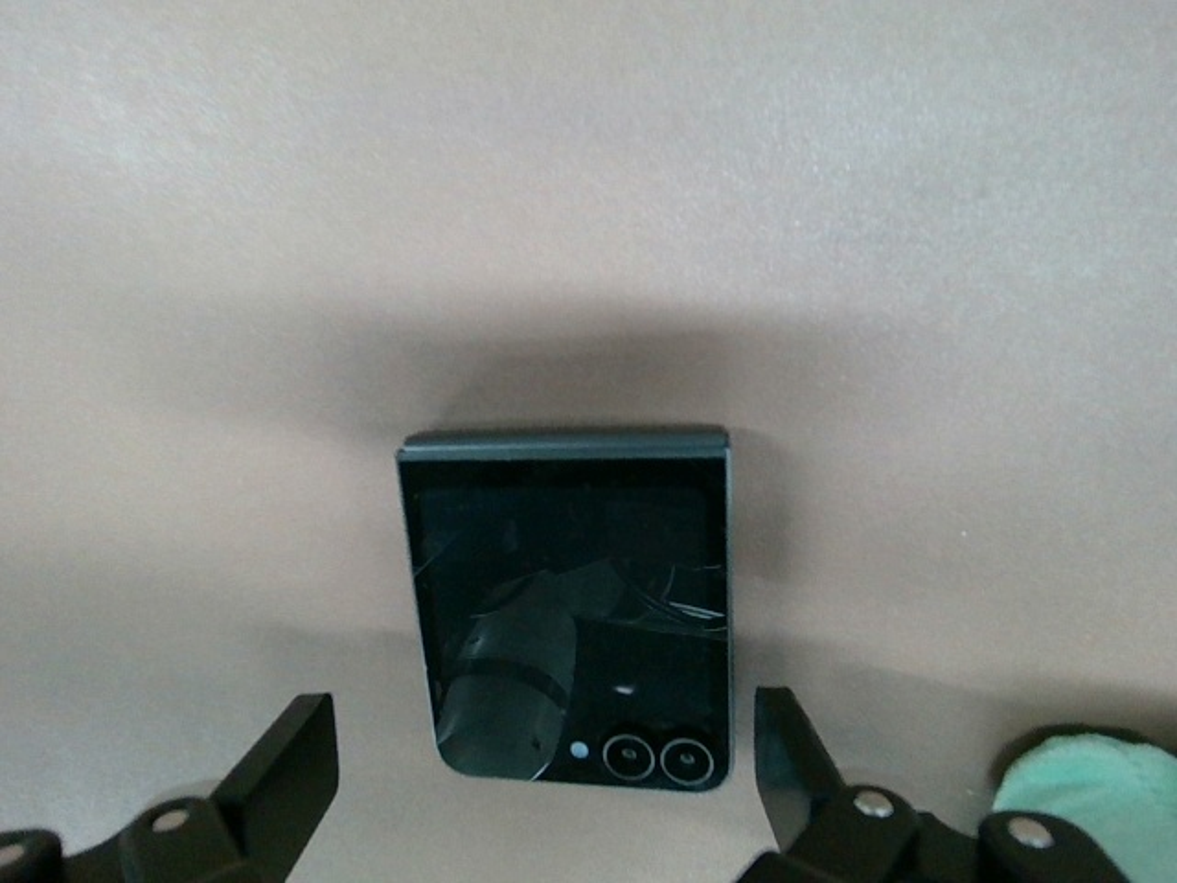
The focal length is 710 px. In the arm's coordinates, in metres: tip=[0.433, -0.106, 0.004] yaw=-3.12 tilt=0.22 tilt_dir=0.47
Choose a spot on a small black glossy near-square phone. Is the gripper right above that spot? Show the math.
Small black glossy near-square phone: at (567, 617)
Where the gripper would land: (546, 703)
Gap right in the picture ≈ 0.006 m
Gap up in the picture ≈ 0.023 m
Picture right, in the arm's axes = (cos(yaw), sin(yaw)) = (cos(-3.12), sin(-3.12)) = (-1.000, -0.022)
Picture up, in the arm's axes = (-sin(yaw), cos(yaw)) = (0.022, -1.000)
Move = gap right · picture right + gap up · picture up = 0.006 · (-1.000, -0.022) + 0.023 · (0.022, -1.000) = (-0.005, -0.023) m
Goal = tip + move = (0.433, -0.106) + (-0.005, -0.023) = (0.428, -0.129) m
Length of the move = √((-0.005)² + (-0.023)²) = 0.024 m
Lined up (within 0.02 m)? 0.024 ≥ 0.02, so no
